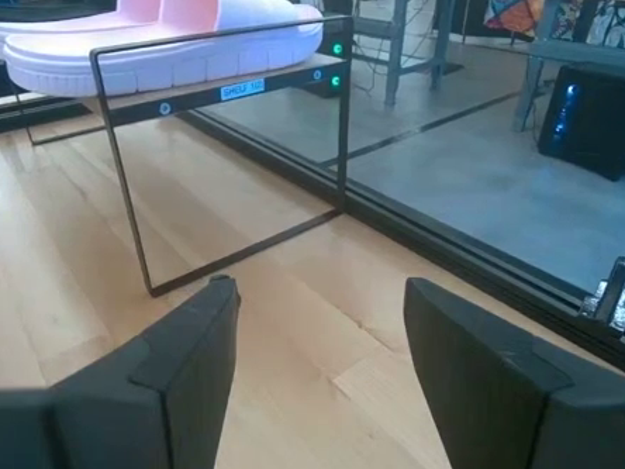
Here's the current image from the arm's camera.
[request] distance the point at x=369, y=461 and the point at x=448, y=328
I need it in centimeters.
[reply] roughly 18.4 centimetres
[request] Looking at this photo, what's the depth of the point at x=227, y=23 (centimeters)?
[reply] roughly 29.3 centimetres
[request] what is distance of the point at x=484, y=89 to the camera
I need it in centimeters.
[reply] roughly 372.7 centimetres
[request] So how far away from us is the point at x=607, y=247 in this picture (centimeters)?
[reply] roughly 193.8 centimetres
